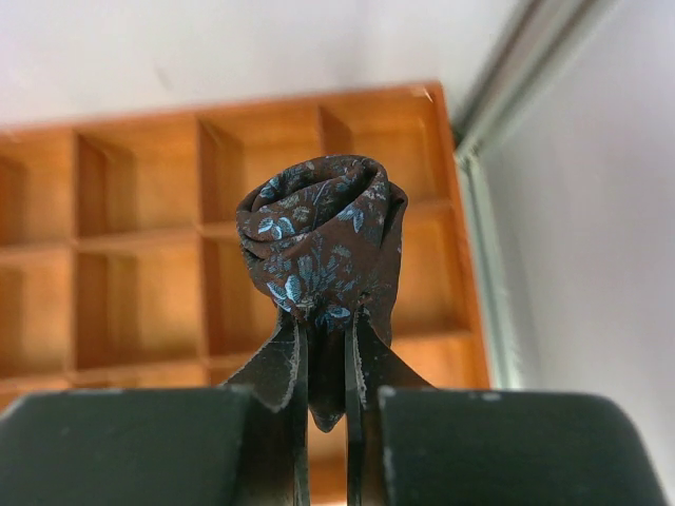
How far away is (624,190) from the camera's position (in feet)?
0.611

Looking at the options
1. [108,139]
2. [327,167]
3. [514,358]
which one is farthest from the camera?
[514,358]

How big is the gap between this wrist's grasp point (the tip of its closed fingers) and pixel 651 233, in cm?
14.2

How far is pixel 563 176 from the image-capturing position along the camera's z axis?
23.3 cm

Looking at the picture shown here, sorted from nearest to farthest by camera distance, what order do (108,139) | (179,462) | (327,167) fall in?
1. (179,462)
2. (327,167)
3. (108,139)

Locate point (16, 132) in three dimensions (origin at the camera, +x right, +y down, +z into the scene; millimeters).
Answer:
(-227, -86, 290)

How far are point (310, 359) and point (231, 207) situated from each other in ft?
0.748

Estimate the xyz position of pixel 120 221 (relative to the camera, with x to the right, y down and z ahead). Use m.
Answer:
(-0.155, -0.023, 0.295)

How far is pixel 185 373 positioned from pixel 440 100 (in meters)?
0.252

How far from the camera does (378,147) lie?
314 mm

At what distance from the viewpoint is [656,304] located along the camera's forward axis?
176 millimetres

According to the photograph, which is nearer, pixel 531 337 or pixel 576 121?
pixel 576 121

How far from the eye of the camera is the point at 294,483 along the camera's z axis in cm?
6.3

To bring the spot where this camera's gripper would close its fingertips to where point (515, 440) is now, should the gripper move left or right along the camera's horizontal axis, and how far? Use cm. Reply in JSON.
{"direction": "right", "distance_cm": 1.6}

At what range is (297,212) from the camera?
0.124m

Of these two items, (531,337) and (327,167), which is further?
(531,337)

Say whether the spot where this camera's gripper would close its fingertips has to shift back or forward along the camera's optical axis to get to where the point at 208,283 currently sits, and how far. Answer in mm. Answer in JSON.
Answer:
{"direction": "forward", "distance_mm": 120}

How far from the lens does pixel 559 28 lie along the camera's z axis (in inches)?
8.08

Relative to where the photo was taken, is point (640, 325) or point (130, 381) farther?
point (130, 381)

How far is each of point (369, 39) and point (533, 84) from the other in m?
0.103

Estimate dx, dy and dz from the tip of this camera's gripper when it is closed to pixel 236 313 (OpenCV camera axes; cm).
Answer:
(-6.5, 2.0, 12.9)

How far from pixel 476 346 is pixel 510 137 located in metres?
0.149

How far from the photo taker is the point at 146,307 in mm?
280

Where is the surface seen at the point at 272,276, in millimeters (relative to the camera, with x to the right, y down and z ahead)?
(-17, 6, 112)

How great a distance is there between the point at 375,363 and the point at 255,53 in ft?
0.716

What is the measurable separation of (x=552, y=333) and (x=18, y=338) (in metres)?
0.362

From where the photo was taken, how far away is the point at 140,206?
0.297m
